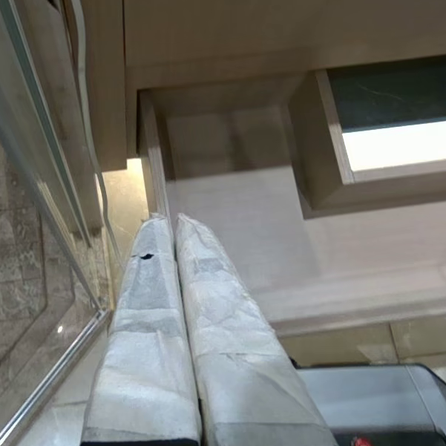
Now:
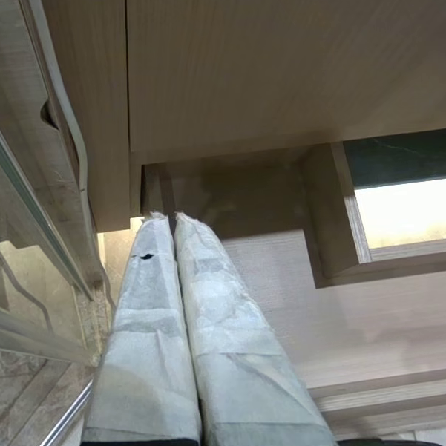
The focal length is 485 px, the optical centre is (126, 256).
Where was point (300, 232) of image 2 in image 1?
[288, 167]
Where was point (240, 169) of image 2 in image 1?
[231, 109]
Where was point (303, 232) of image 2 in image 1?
[292, 167]
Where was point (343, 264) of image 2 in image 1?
[329, 190]
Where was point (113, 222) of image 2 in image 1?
[112, 160]
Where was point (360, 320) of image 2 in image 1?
[346, 250]
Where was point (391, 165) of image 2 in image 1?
[375, 109]
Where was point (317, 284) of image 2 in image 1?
[305, 215]
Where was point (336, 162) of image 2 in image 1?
[321, 93]
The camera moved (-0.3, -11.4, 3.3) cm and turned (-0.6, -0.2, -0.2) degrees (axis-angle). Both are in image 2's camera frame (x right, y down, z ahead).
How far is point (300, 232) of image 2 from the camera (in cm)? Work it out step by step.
Same point in image 1: (288, 167)
Lens distortion: small
With the camera's turn undone = (288, 167) rotated by (0.6, 0.2, 0.2) degrees = (291, 162)
Disparity in y = 162 - 232 = -70 px
Pixels from centre = 162 - 256 = -94 px
Depth = (focal length * move down - pixels from centre * move ahead) / disparity = (485 * (-11.4) - (-94) * 3.3) / (-70) = (-5529 - (-310.2)) / (-70) = -5218.8 / (-70) = 74.6 cm
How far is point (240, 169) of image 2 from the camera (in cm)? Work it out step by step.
Same point in image 1: (231, 109)
Lens distortion: small
With the camera's turn undone = (231, 109) rotated by (0.6, 0.2, 0.2) degrees = (234, 104)
Disparity in y = 104 - 169 = -65 px
Pixels from centre = 104 - 256 = -152 px
Depth = (focal length * move down - pixels from centre * move ahead) / disparity = (485 * (-11.4) - (-152) * 3.3) / (-65) = (-5529 - (-501.6)) / (-65) = -5027.4 / (-65) = 77.3 cm
